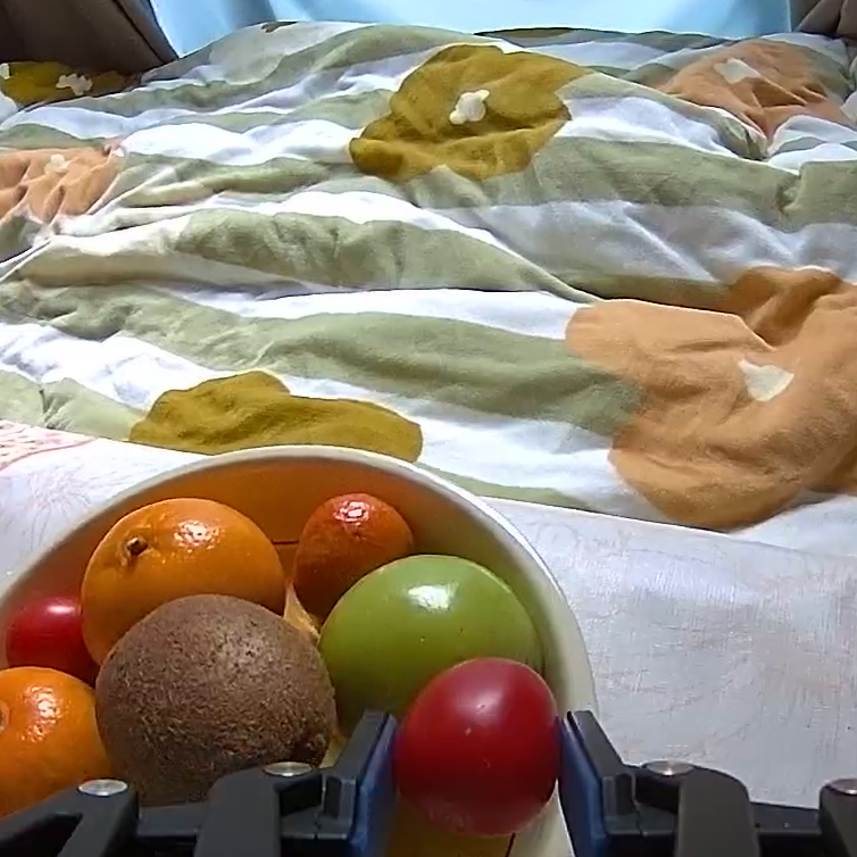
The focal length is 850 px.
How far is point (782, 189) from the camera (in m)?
0.65
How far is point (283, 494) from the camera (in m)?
0.27
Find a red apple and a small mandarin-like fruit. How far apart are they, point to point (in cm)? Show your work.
Red apple: pixel (476, 759), depth ~ 13.1 cm
Small mandarin-like fruit: pixel (354, 549), depth ~ 23.3 cm
Difference in the image plane ~ 4.5 cm
Depth difference = 23.3 - 13.1 = 10.2 cm
Straight-line distance = sqrt(difference in the image plane**2 + depth difference**2) = sqrt(4.5**2 + 10.2**2) = 11.1 cm
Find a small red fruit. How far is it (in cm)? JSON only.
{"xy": [50, 634], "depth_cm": 23.9}
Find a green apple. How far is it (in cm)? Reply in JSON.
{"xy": [431, 634], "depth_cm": 19.3}
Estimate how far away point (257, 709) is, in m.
0.17
